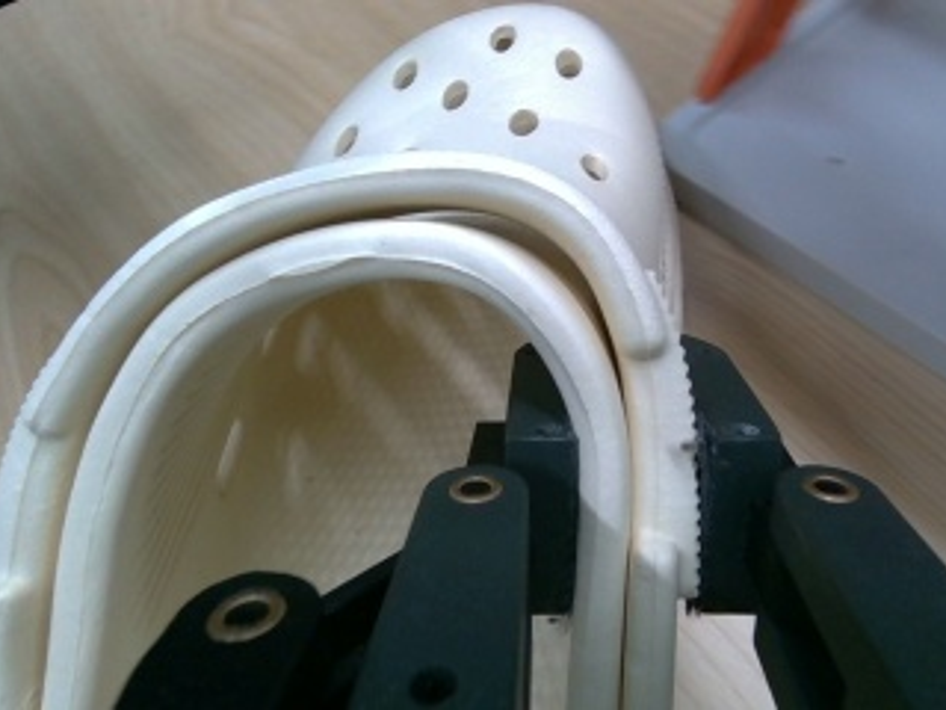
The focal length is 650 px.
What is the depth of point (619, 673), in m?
0.076
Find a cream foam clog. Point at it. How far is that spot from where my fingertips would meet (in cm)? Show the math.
Where the fingertips would meet: at (614, 392), depth: about 11.2 cm
Cream foam clog: at (223, 350), depth: about 8.6 cm
Ahead = object depth - fingertip depth = 8.6 - 11.2 = -2.6 cm
Right of the fingertips: about -5.5 cm
Down from the fingertips: about -0.7 cm
Total distance = sqrt(ahead^2 + right^2 + down^2) = sqrt((-2.6)^2 + (-5.5)^2 + (-0.7)^2) = 6.1 cm
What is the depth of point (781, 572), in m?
0.070
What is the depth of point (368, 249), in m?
0.077
